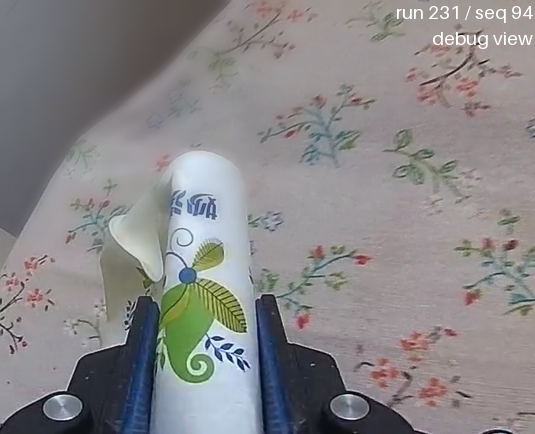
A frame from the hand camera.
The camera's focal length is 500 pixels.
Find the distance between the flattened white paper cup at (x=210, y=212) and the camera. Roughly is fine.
Roughly 13 centimetres
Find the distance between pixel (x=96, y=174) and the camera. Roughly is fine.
Roughly 28 centimetres
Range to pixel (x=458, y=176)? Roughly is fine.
Roughly 21 centimetres
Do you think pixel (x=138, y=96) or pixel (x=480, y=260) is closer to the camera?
Pixel (x=480, y=260)
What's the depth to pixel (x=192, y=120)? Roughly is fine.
Roughly 27 centimetres
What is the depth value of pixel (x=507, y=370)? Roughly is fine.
Roughly 17 centimetres
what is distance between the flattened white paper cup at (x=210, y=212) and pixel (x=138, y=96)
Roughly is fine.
Roughly 19 centimetres
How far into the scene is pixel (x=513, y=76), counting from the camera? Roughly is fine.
Roughly 22 centimetres
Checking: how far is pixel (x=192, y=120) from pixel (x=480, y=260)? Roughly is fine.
Roughly 17 centimetres
